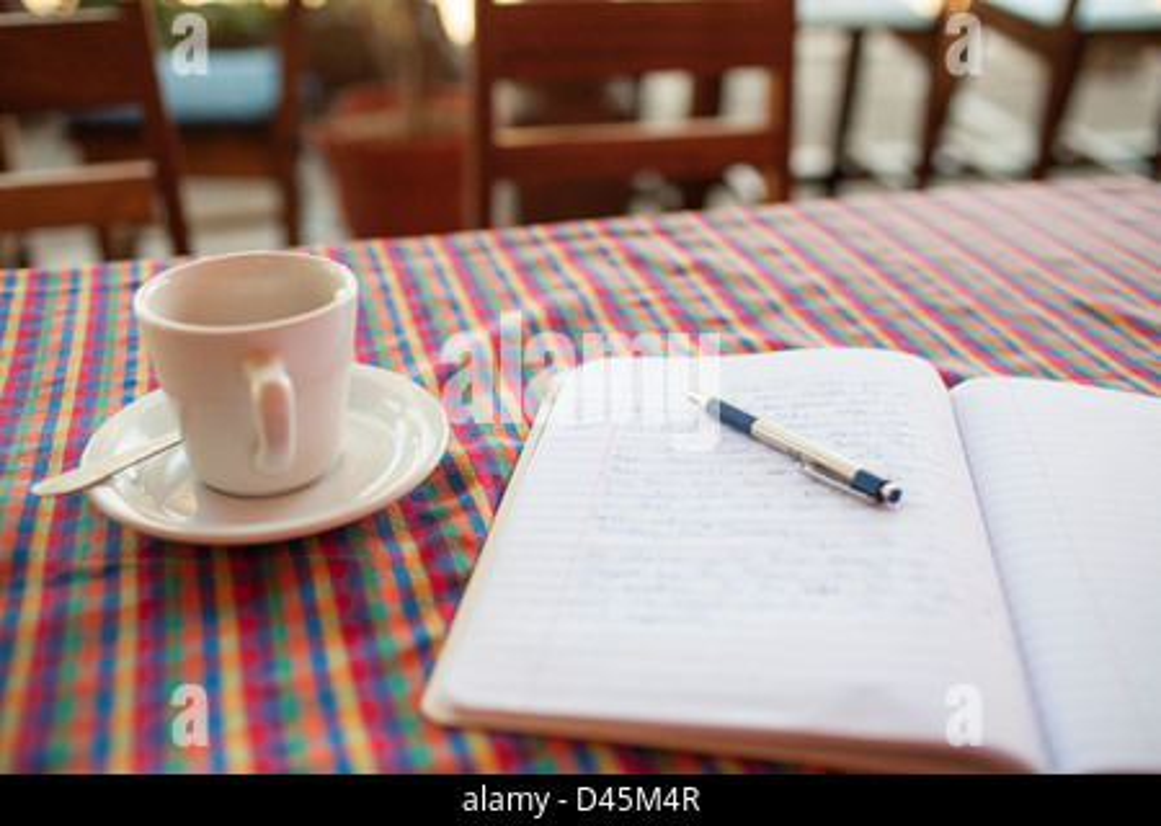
Q1. In the real world, how wide is the notebook page seen at [741, 564]?
A1. The notebook page seen at [741, 564] is approximately 187 millimeters in width.

Q2. In the real world, how wide is the white coffee cup?
A2. The white coffee cup is approximately 93 millimeters in width.

Q3. In the real world, how wide is the black pen?
A3. The black pen is approximately 11 millimeters in width.

Q4. Work out how long the white saucer is.
A4. Along its longest axis, the white saucer measures 146 millimeters.

